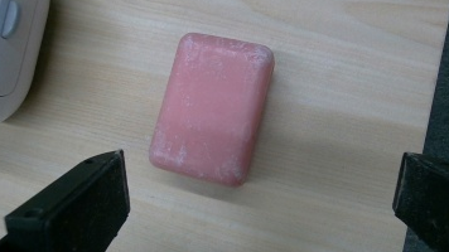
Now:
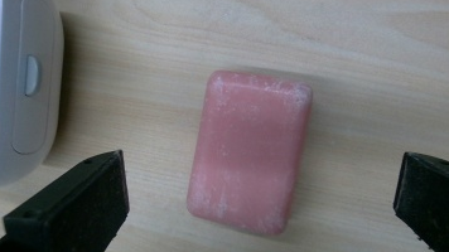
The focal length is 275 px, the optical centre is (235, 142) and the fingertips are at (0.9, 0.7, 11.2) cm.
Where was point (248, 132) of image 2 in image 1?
[212, 84]
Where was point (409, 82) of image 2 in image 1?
[361, 60]
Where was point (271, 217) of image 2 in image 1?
[228, 165]
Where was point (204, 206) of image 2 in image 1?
[165, 154]
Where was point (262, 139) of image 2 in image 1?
[224, 91]
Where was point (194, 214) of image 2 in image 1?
[155, 164]
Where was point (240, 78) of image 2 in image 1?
[208, 38]
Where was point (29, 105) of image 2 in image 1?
[4, 47]
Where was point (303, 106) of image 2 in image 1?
[263, 64]
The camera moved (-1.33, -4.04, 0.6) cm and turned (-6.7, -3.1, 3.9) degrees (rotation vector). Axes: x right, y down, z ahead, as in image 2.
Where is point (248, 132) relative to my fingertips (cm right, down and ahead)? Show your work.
In image 1: (212, 84)
Lens distortion: small
Without the rotation = (212, 84) rotated by (6.7, 3.1, -3.9) degrees = (221, 51)
Shift in y = 51 - 132 = -81 px
Pixels from centre = 51 - 142 = -91 px
Depth = (focal length · move down - pixels from centre · move ahead) / shift = (275 · (-4.04) - (-91) · 0.6) / (-81) = (-1111 - (-54.6)) / (-81) = -1056.4 / (-81) = 13.0 cm
Right of the camera = (x - centre x) · depth / focal length = (248 - 235) · 13.0 / 275 = 0.6 cm
Down from the camera = (y - centre y) · depth / focal length = (132 - 142) · 13.0 / 275 = -0.5 cm
Offset = (right, down, depth) - fingertips = (0.6, -0.5, 13.0) - (0.9, 0.7, 11.2) = (-0.3, -1.2, 1.8) cm
Between the fingers? no
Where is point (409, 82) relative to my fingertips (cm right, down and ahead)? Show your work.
In image 1: (361, 60)
Lens distortion: small
Without the rotation = (361, 60) rotated by (6.7, 3.1, -3.9) degrees = (378, 11)
Shift in y = 11 - 82 = -71 px
Pixels from centre = 11 - 142 = -131 px
Depth = (focal length · move down - pixels from centre · move ahead) / shift = (275 · (-4.04) - (-131) · 0.6) / (-71) = (-1111 - (-78.6)) / (-71) = -1032.4 / (-71) = 14.5 cm
Right of the camera = (x - centre x) · depth / focal length = (409 - 235) · 14.5 / 275 = 9.2 cm
Down from the camera = (y - centre y) · depth / focal length = (82 - 142) · 14.5 / 275 = -3.2 cm
Offset = (right, down, depth) - fingertips = (9.2, -3.2, 14.5) - (0.9, 0.7, 11.2) = (8.3, -3.9, 3.3) cm
Between the fingers? no
